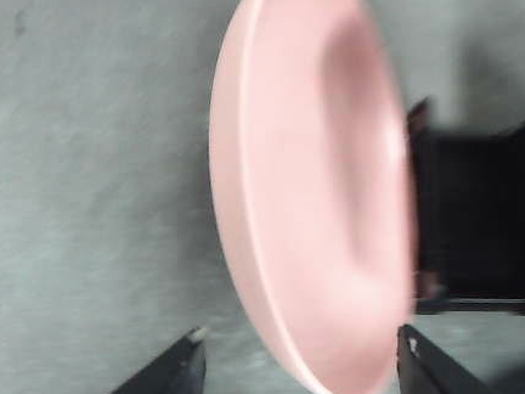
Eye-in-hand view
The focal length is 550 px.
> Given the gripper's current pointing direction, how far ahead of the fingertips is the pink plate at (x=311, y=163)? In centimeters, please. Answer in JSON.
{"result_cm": 18.0}
